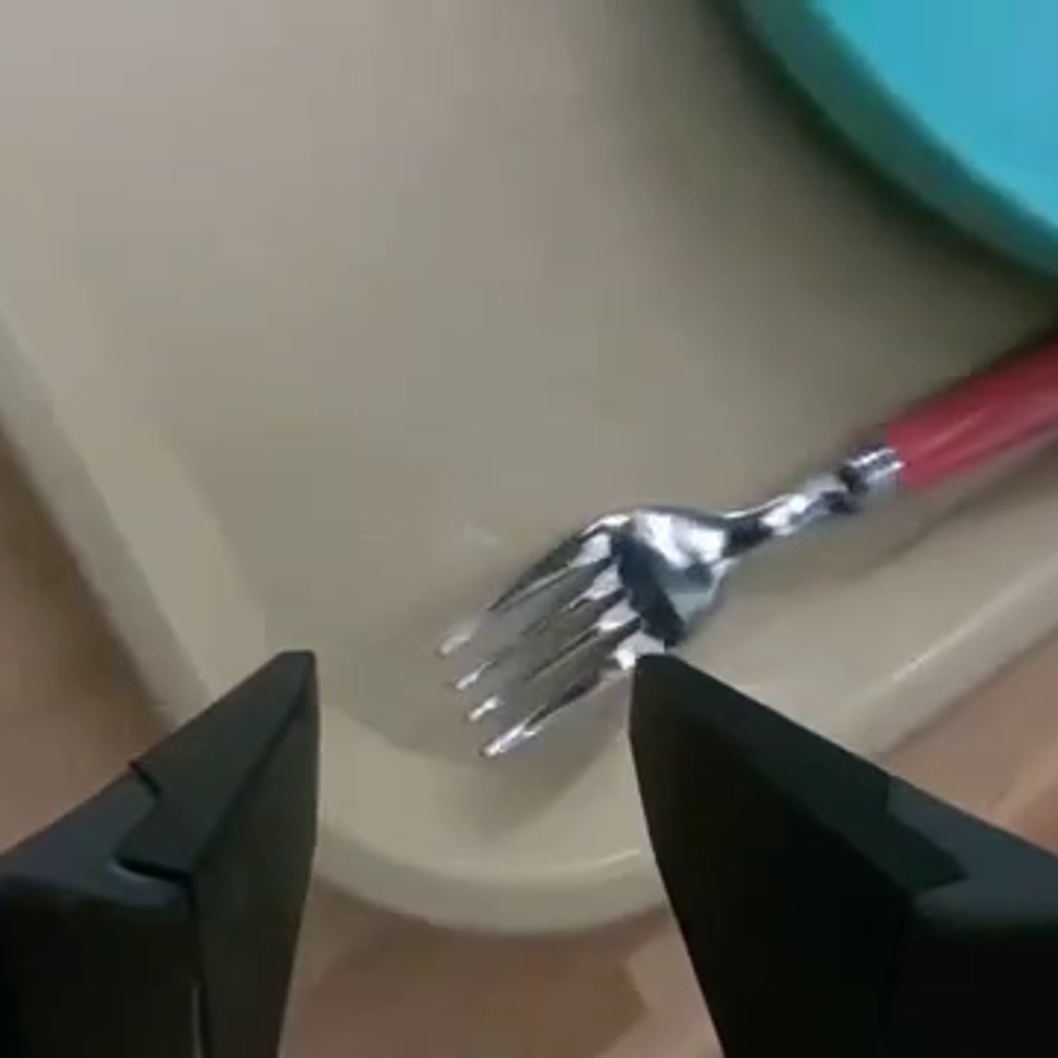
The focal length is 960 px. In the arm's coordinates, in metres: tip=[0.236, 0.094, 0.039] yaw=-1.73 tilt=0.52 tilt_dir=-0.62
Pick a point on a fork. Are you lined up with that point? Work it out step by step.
Fork: at (700, 542)
Where the gripper would land: (393, 684)
Gap right in the picture ≈ 0.059 m
Gap up in the picture ≈ 0.026 m
Picture right, in the arm's axes = (cos(yaw), sin(yaw)) = (cos(-1.73), sin(-1.73)) = (-0.159, -0.987)
Picture up, in the arm's axes = (-sin(yaw), cos(yaw)) = (0.987, -0.159)
Move = gap right · picture right + gap up · picture up = 0.059 · (-0.159, -0.987) + 0.026 · (0.987, -0.159) = (0.016, -0.062) m
New position = tip + move = (0.236, 0.094) + (0.016, -0.062) = (0.252, 0.032) m
Distance to move = √(0.016² + (-0.062)²) = 0.064 m
Lined up (within 0.02 m)? 0.064 ≥ 0.02, so no
